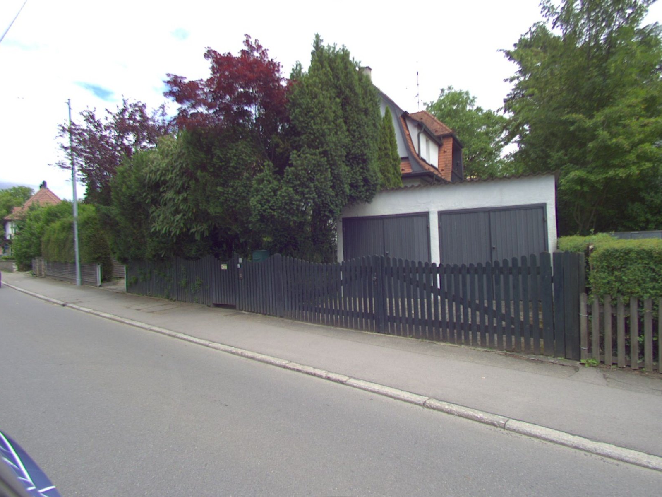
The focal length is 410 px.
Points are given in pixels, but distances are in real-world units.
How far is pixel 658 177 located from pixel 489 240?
18.7 feet

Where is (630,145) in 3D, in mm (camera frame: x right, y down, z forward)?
(6872, -2277, 9286)

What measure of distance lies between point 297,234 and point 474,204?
13.7ft

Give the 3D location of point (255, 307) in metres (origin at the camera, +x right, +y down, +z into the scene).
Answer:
(-1.72, 1.32, 9.46)

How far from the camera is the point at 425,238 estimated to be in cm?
1018

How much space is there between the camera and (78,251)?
18.7m

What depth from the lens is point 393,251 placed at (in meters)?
10.5

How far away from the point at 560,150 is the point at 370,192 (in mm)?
6665

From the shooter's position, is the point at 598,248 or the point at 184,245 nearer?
the point at 598,248

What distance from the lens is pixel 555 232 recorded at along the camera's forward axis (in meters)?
8.86

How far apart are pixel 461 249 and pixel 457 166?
701 inches

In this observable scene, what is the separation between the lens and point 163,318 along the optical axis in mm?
9616

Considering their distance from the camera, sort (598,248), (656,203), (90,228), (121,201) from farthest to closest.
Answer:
1. (90,228)
2. (121,201)
3. (656,203)
4. (598,248)

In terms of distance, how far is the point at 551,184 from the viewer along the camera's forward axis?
8.90m

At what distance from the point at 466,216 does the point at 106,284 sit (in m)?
15.4

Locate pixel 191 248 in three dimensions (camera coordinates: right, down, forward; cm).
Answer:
(-370, 1, 1110)

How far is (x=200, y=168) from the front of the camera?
8908 millimetres

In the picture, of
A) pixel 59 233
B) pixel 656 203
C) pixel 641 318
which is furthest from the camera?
pixel 59 233

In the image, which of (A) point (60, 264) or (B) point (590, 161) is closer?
(B) point (590, 161)

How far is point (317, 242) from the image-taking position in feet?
33.4

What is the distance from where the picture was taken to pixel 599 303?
4720 mm

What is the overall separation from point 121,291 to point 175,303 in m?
5.34

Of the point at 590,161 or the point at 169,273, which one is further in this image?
the point at 169,273
